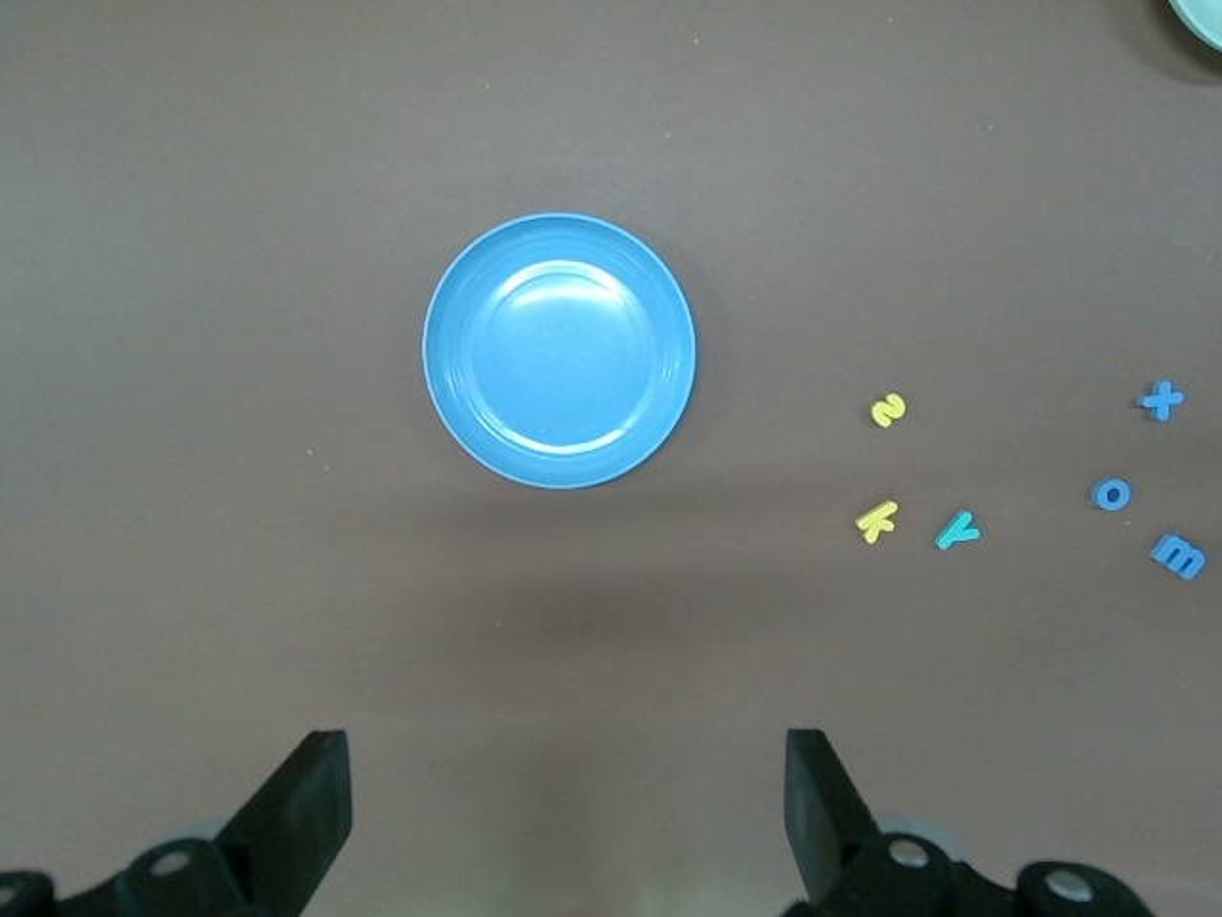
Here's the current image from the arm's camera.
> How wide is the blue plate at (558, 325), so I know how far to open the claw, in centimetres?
Around 19.7 cm across.
